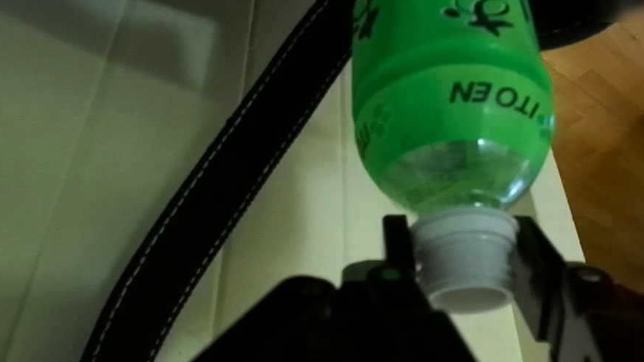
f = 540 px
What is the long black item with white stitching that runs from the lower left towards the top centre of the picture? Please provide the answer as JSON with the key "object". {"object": "strap"}
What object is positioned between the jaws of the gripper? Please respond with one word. Bottle
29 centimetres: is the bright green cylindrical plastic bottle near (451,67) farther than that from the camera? Nope
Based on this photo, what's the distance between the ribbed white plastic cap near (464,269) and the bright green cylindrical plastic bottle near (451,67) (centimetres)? 5.7
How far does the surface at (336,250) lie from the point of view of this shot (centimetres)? 35.1
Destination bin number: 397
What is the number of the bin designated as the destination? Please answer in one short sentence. The destination bin number is 397.
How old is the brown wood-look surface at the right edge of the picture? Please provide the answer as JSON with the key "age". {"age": "cannot be determined from the photo"}
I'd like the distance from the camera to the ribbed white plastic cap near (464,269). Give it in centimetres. 14.1
